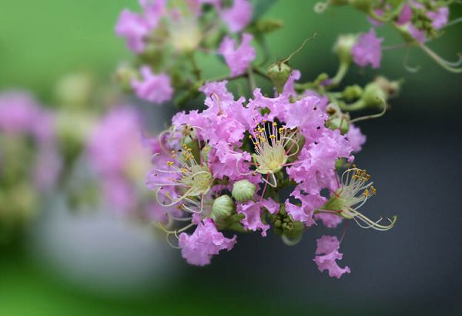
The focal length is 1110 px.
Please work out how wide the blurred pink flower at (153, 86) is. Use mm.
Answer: About 15 millimetres.
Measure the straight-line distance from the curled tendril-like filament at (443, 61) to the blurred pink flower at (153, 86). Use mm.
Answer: About 106 millimetres.
